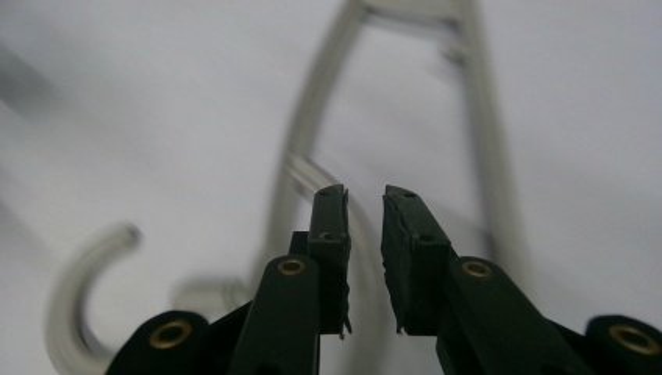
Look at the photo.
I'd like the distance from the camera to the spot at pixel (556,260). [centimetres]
13.8 centimetres
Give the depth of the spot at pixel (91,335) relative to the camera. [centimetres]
14.1 centimetres
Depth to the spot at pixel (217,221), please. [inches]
6.1 inches
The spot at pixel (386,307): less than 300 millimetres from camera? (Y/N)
Y
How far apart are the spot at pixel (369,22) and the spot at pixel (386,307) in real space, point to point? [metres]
0.149 metres
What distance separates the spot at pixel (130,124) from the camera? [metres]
0.177 metres
